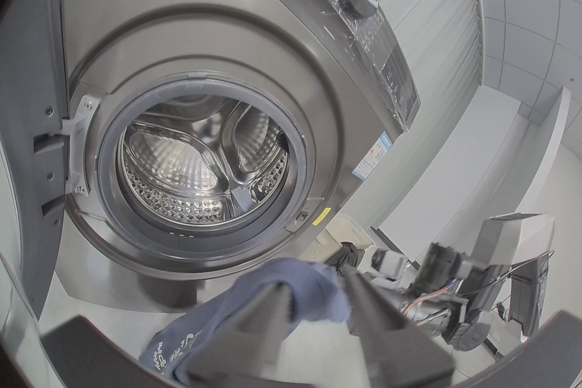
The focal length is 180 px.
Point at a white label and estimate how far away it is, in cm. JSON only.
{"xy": [381, 148], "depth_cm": 36.8}
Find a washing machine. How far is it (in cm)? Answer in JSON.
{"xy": [234, 70], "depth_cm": 16.3}
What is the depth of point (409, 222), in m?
2.170
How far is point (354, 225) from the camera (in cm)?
100.3
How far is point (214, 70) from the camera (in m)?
0.150
